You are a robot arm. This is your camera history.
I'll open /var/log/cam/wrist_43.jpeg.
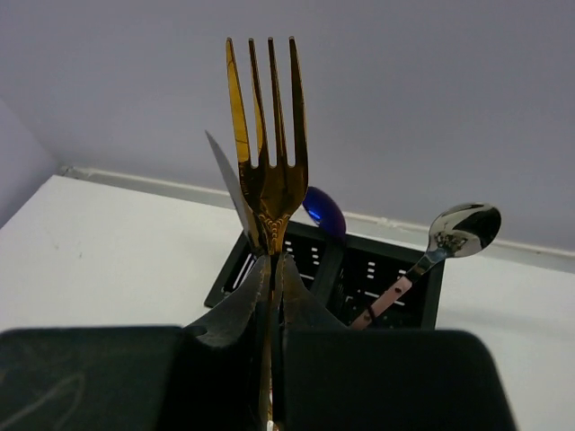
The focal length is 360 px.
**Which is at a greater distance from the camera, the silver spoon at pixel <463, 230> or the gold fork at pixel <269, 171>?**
the silver spoon

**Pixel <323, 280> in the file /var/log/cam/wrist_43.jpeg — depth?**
308 mm

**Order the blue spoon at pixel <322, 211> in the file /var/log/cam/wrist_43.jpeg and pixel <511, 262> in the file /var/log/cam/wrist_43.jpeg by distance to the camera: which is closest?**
the blue spoon at pixel <322, 211> in the file /var/log/cam/wrist_43.jpeg

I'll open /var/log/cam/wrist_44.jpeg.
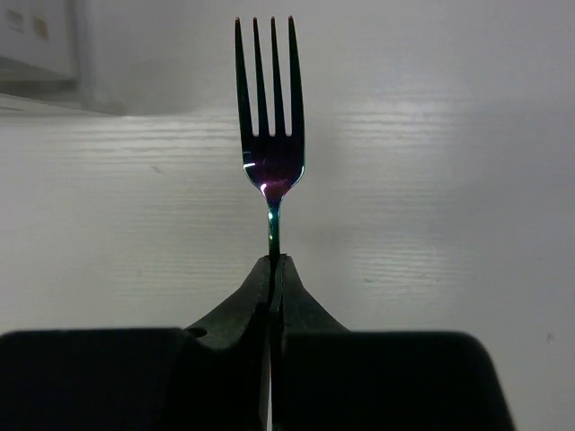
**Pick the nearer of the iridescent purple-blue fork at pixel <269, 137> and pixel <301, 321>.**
pixel <301, 321>

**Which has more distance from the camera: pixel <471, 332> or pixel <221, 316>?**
pixel <471, 332>

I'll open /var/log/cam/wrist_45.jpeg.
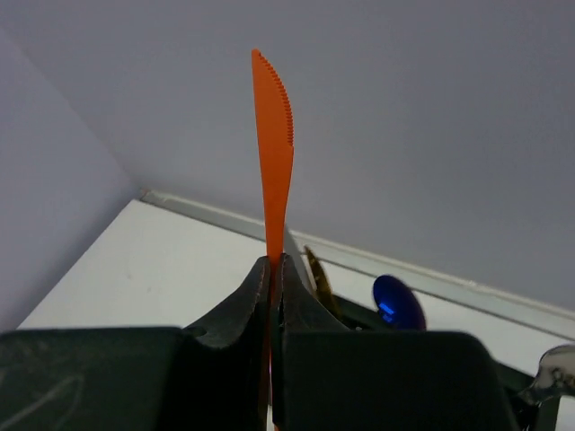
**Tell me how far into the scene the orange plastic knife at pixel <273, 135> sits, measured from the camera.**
135 mm

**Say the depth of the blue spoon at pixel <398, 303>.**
258 mm

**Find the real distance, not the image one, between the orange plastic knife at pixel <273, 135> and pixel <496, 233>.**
290 mm

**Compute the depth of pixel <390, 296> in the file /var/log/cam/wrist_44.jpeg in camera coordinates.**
217 mm

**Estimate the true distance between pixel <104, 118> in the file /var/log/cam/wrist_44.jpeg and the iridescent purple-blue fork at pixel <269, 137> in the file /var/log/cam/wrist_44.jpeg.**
128 mm

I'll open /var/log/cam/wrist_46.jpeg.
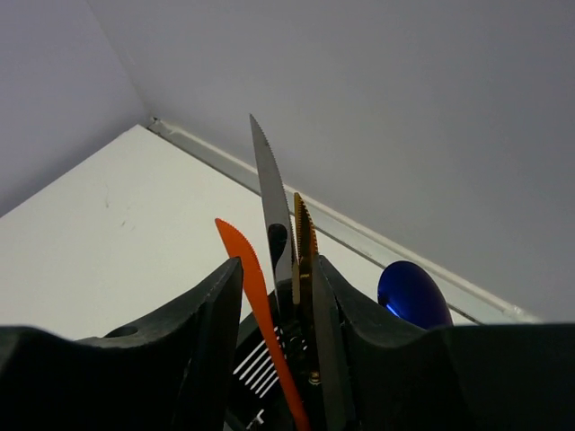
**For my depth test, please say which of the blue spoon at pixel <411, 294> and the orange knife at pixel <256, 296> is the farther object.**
the orange knife

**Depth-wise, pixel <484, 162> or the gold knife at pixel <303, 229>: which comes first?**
the gold knife at pixel <303, 229>

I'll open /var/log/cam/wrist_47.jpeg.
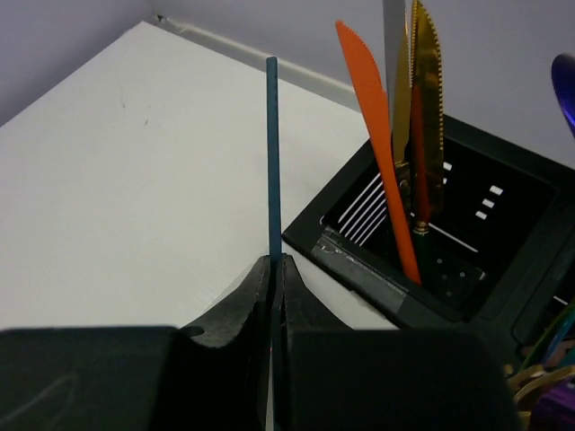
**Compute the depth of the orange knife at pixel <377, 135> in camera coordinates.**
169 mm

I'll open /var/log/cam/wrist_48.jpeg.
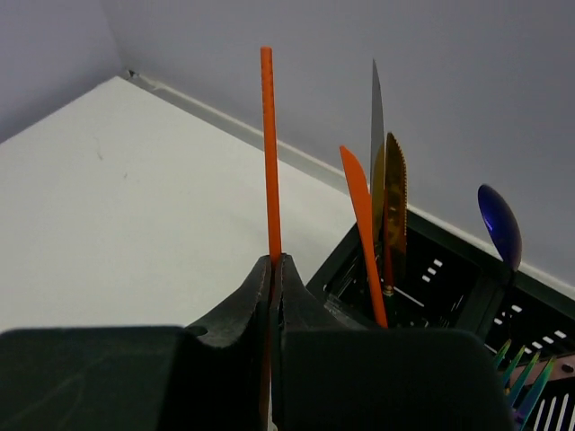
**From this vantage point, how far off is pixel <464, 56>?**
282 mm

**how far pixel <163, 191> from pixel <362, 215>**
279 mm

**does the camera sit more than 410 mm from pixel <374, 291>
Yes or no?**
no

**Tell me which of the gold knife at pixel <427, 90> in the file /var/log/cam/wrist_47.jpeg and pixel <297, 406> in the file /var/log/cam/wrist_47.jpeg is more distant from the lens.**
the gold knife at pixel <427, 90> in the file /var/log/cam/wrist_47.jpeg

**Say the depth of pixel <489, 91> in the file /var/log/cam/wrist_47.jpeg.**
298 mm

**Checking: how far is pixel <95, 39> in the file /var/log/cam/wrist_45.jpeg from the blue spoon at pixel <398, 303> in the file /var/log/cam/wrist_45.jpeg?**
428 mm

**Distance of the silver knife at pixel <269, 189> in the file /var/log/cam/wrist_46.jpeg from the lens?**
189 mm

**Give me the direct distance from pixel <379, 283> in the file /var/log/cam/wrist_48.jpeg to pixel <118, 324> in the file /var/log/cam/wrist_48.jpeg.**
244 mm

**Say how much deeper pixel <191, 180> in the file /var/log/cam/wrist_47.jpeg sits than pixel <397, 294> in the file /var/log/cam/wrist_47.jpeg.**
216 mm

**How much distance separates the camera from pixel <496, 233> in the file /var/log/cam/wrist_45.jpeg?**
336 mm

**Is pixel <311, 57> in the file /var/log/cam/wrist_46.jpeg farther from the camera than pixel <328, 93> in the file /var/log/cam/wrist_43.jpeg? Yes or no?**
no

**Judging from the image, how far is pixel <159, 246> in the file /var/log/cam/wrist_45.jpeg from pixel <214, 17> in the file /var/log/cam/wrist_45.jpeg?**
391 mm

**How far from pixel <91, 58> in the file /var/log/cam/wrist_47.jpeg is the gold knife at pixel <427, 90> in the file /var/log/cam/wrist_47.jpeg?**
532 mm

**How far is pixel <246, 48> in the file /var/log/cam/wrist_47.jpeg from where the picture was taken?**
465 mm

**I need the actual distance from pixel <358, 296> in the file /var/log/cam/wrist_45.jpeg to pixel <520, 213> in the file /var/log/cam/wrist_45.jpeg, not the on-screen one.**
210 mm

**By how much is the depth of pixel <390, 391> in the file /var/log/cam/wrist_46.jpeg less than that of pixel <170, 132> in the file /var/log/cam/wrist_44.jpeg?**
162 mm

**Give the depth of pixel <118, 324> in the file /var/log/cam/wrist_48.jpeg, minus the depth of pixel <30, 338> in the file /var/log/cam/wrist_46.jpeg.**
297 mm

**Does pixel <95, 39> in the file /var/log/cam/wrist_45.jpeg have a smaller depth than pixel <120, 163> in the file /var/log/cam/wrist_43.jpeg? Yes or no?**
yes

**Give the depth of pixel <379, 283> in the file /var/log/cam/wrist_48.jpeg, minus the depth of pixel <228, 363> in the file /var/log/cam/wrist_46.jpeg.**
136 mm

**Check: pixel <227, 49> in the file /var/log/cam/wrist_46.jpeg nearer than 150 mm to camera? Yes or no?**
no

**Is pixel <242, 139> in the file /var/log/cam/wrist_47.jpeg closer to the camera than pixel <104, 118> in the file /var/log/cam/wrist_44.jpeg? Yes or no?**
no

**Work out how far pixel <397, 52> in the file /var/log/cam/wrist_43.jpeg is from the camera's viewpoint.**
322 mm

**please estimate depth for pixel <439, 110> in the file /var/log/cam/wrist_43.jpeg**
354 mm

